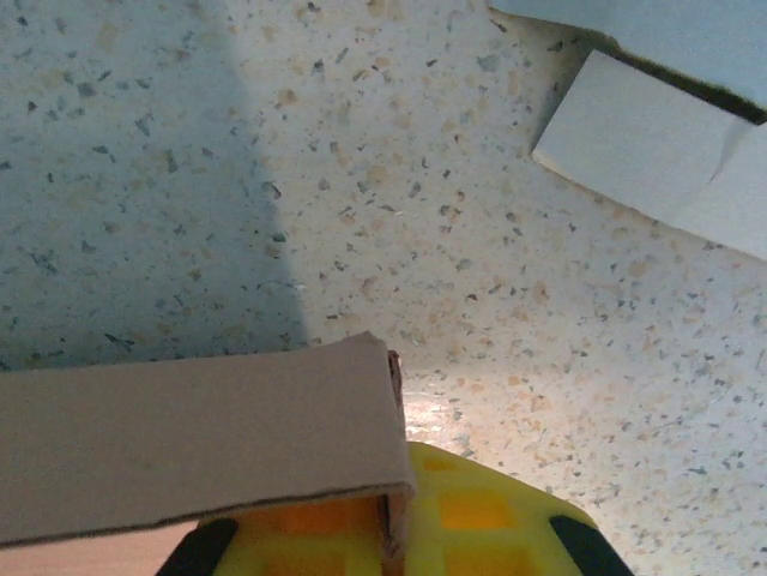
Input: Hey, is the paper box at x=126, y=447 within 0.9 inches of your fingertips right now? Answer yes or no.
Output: No
